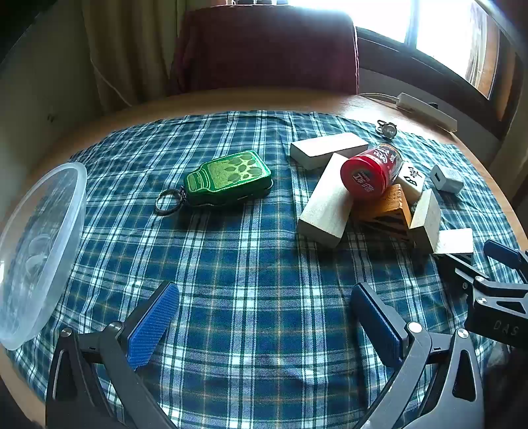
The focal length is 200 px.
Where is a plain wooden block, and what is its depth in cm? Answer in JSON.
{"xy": [325, 215], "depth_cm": 12.8}
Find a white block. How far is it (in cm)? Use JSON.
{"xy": [312, 154], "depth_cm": 16.9}
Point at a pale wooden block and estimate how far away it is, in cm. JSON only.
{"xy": [411, 181], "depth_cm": 14.9}
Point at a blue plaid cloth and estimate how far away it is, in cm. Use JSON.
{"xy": [263, 344], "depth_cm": 9.3}
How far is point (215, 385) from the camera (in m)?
0.078
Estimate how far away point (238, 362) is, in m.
0.087
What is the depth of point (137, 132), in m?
0.247
